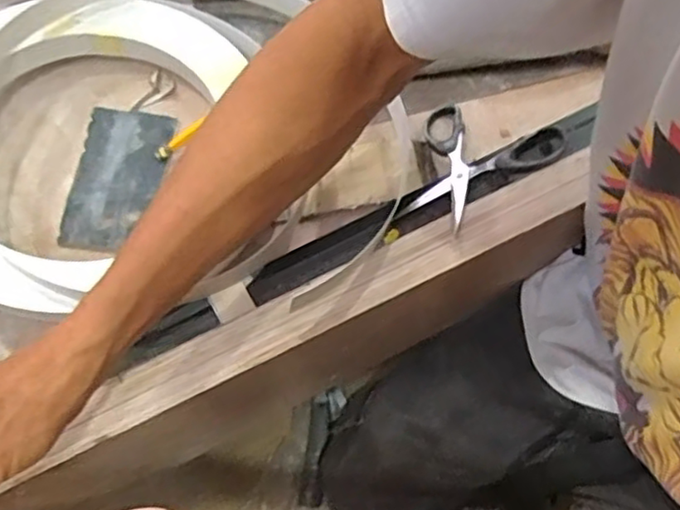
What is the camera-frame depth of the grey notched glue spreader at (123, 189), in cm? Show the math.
Edges: (137, 111), (95, 252)
Physical size across the line of sight: about 11.3 cm
Size in the image = sqrt((137 - 95)^2 + (252 - 111)^2) = 147 px
Focal length: about 650 px
Depth = focal length * physical size / size in the image = 650 * 11.3 / 147 = 50.0 cm
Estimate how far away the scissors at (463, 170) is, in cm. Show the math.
Edges: (389, 224), (562, 131)
Physical size across the line of sight: about 14.1 cm
Size in the image = sqrt((562 - 389)^2 + (224 - 131)^2) = 196 px
Depth = focal length * physical size / size in the image = 650 * 14.1 / 196 = 46.8 cm
